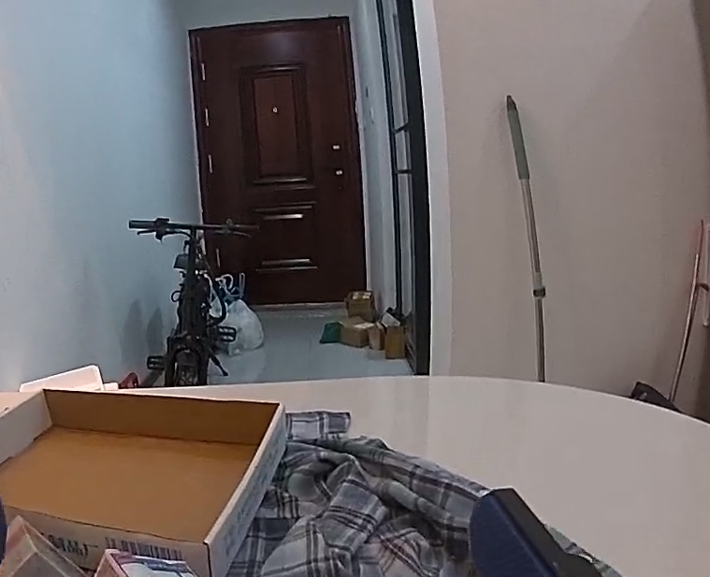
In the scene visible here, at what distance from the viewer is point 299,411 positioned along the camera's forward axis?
0.575 m

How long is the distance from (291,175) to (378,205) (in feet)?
2.627

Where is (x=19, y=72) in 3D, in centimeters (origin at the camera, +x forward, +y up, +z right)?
(148.3, 70.5, -100.7)

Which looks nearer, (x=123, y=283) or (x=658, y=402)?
(x=658, y=402)

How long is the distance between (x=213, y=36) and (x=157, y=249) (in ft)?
6.428

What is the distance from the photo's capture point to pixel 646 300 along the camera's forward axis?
168.8 centimetres

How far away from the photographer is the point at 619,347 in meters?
1.704

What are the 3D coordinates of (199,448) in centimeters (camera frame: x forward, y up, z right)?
(45.3, -13.3, -12.7)

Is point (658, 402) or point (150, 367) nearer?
point (658, 402)

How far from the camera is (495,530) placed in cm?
9.9

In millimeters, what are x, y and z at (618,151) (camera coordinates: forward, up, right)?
(1609, 419, 827)

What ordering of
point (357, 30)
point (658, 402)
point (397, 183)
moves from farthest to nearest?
point (357, 30) > point (397, 183) > point (658, 402)

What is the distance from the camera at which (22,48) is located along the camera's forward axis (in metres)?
1.494

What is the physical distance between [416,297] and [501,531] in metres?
2.743

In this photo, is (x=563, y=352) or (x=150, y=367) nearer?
(x=563, y=352)

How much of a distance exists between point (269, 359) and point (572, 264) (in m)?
1.949

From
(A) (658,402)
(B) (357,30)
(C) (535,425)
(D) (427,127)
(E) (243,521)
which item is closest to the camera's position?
(E) (243,521)

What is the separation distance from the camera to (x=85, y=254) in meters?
2.021

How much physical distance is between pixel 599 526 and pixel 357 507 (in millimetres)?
176

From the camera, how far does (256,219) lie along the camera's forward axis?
4.272 meters

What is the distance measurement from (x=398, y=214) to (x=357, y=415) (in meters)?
2.704

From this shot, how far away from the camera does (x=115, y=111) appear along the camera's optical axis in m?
2.398

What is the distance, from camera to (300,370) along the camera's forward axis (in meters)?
2.999
